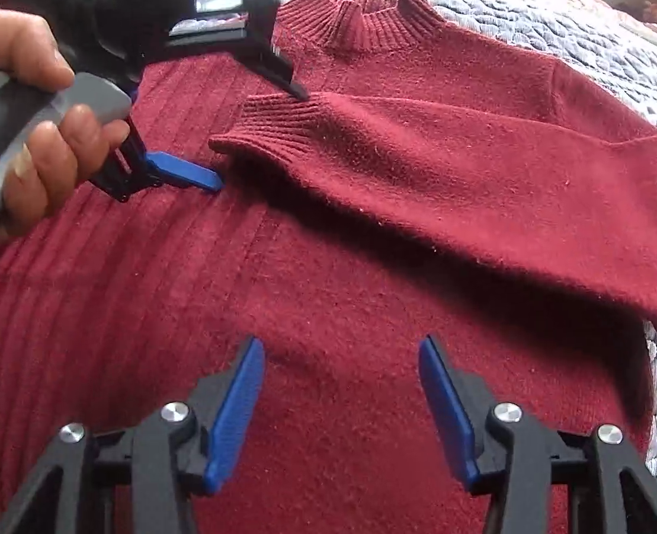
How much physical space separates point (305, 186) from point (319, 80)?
10.7 centimetres

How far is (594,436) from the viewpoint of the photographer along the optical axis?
2.45 inches

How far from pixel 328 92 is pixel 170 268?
149mm

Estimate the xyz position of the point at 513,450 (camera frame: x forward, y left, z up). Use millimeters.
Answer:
(63, -39, -40)

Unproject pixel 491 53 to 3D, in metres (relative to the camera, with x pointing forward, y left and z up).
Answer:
(0.235, -0.130, 0.172)

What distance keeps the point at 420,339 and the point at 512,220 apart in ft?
0.27

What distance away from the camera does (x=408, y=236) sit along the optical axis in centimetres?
18.3

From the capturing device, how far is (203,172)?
214 mm

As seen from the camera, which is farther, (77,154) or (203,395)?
(77,154)

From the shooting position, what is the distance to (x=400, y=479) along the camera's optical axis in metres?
0.14

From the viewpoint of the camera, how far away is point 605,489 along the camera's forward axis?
0.154 ft

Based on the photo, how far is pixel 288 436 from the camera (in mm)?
152

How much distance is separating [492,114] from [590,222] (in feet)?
0.31

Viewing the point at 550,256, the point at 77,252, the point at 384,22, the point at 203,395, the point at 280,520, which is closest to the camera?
the point at 203,395

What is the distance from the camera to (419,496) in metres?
0.14

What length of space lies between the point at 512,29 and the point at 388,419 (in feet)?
1.11

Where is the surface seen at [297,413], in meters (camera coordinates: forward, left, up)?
(0.156, 0.015, -0.067)

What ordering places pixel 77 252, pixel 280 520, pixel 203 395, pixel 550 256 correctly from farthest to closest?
1. pixel 77 252
2. pixel 550 256
3. pixel 280 520
4. pixel 203 395

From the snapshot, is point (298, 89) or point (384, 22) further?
point (384, 22)

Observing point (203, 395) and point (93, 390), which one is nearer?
point (203, 395)

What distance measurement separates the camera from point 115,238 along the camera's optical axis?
20.4cm

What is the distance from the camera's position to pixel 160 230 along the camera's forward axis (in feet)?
0.68

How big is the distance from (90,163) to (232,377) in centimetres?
10.4
